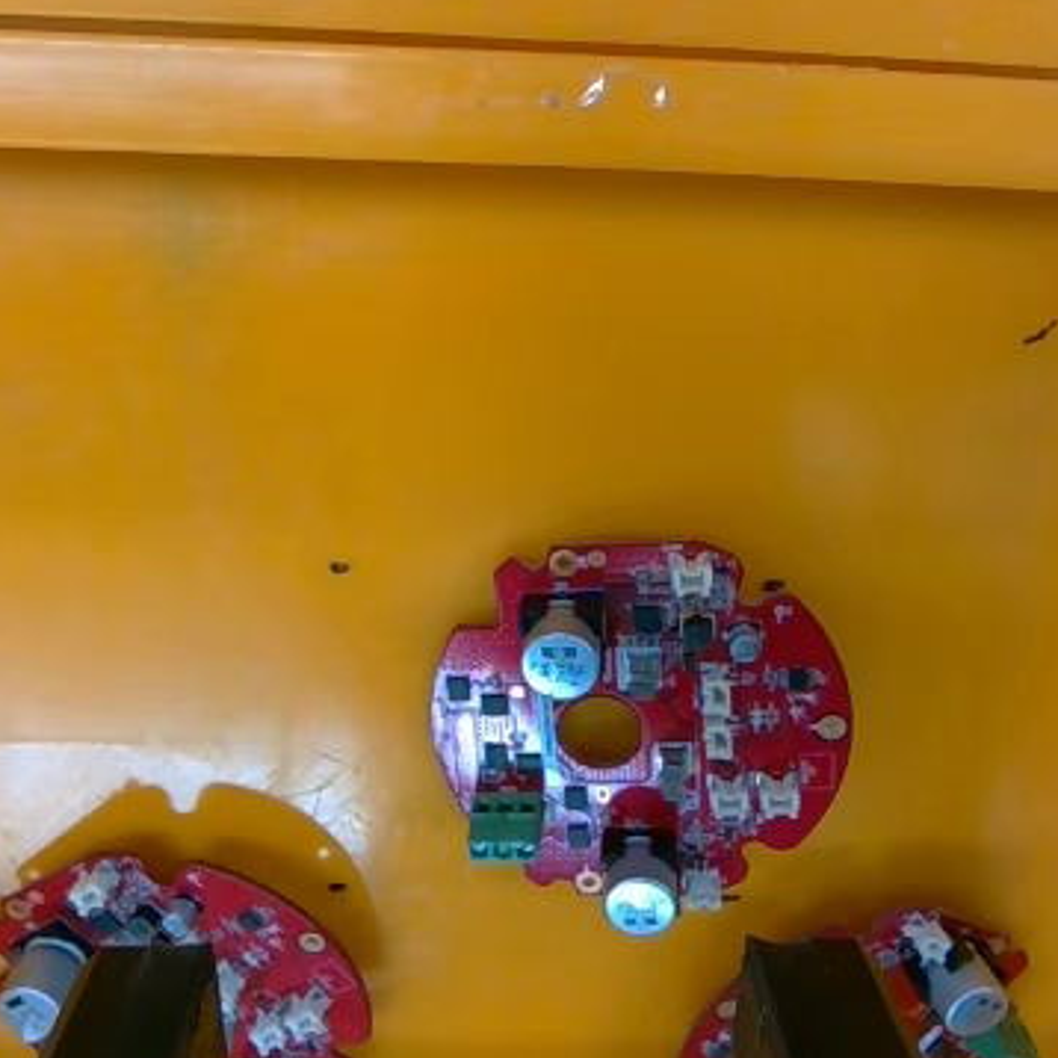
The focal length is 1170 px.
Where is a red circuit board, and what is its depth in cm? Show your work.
Location: (760, 725)
Endpoints: (432, 690), (848, 742)
Apparent size = sqrt((848 - 432)**2 + (742 - 690)**2) = 419 px
Actual size ~ 9.1 cm
Distance = focal length * actual size / apparent size = 1170 * 9.1 / 419 = 25.4 cm
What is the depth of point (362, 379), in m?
0.234
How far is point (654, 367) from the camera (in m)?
0.236
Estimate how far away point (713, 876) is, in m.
0.264
